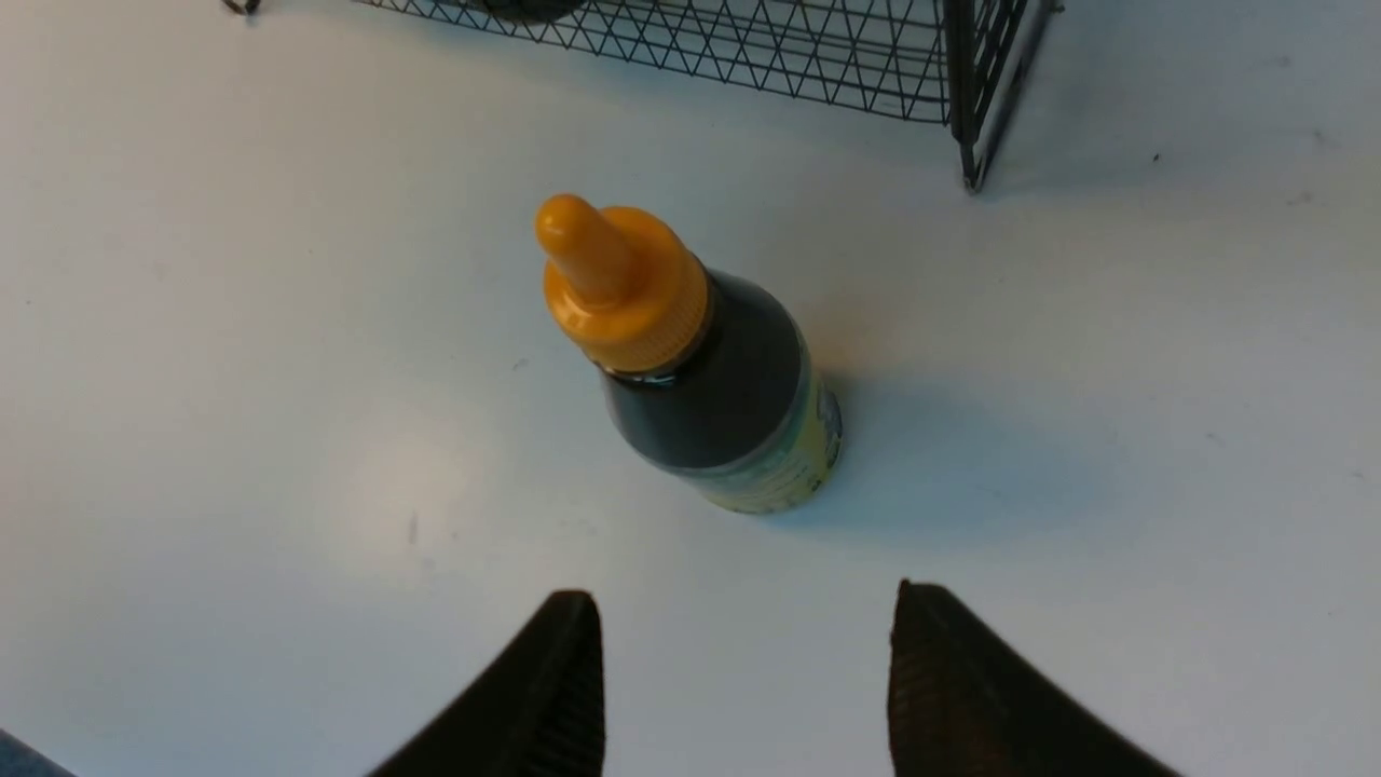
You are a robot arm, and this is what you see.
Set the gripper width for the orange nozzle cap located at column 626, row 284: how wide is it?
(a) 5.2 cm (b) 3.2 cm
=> b
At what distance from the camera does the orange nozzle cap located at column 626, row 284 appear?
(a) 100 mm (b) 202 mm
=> b
